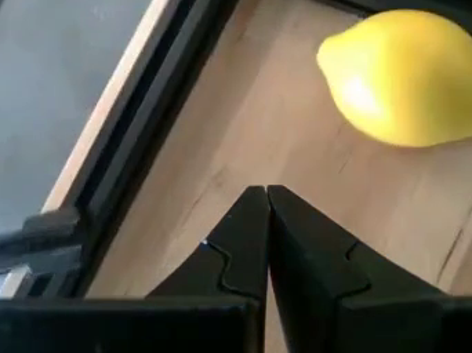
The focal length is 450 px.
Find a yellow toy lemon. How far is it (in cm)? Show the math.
Pixel: (421, 95)
Endpoints: (382, 12), (446, 141)
Size in the image = √((446 - 382)² + (141 - 12)²) = 144 px
Physical size ≈ 4.4 cm
Depth = focal length · physical size / size in the image = 450 · 4.4 / 144 = 13.8 cm
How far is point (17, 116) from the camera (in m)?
1.313
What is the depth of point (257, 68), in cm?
18.7
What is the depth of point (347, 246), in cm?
7.2
